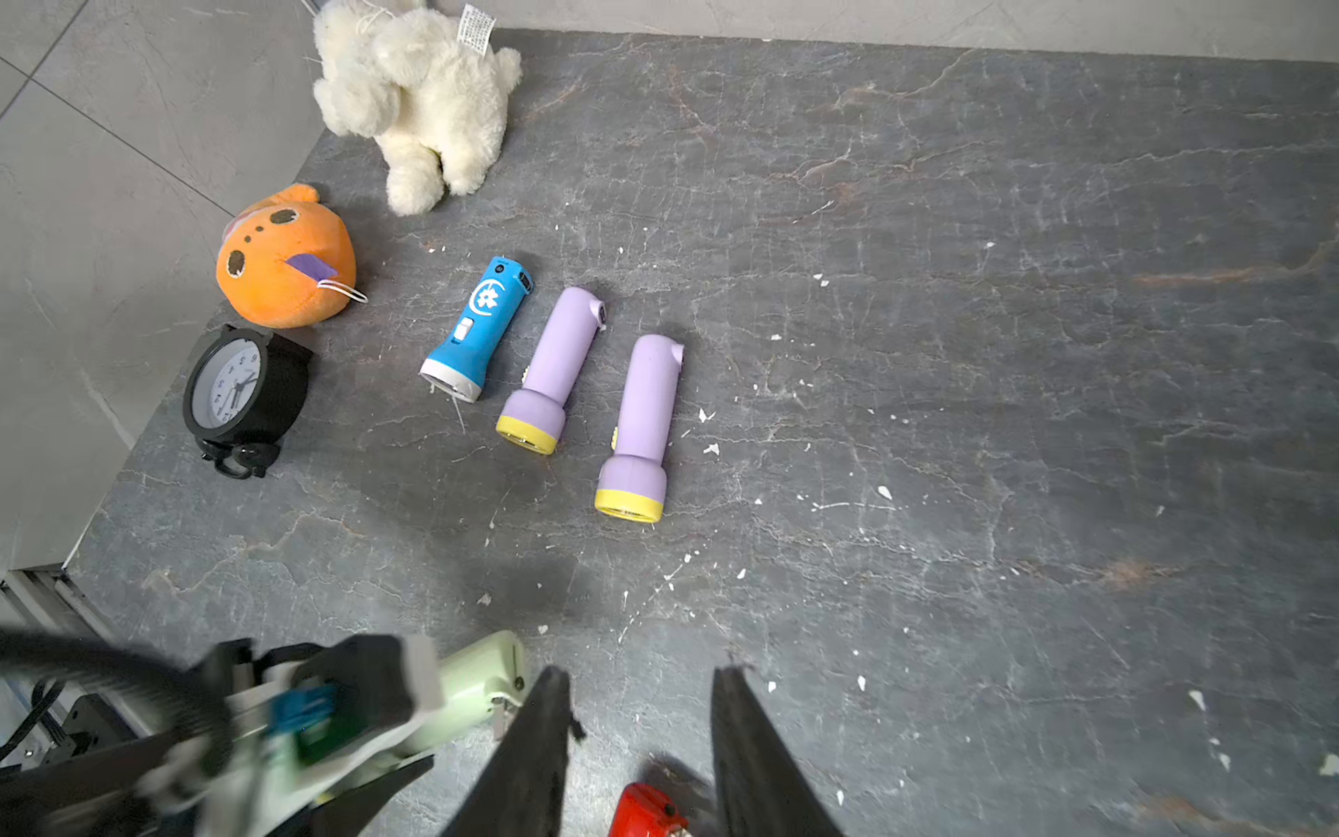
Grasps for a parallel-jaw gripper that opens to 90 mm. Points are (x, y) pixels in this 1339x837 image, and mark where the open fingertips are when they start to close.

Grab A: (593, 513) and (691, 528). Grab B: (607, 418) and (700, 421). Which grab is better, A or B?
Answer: B

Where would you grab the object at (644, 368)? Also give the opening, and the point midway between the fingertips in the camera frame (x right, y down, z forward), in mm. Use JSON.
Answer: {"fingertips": [[603, 428], [696, 449]], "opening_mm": 72, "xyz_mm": [2, 13, 335]}

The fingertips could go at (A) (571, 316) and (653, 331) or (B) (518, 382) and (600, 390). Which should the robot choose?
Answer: B

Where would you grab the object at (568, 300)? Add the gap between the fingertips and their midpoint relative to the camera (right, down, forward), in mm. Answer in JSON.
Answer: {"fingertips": [[529, 359], [598, 402]], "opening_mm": 74, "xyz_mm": [-65, -29, 368]}

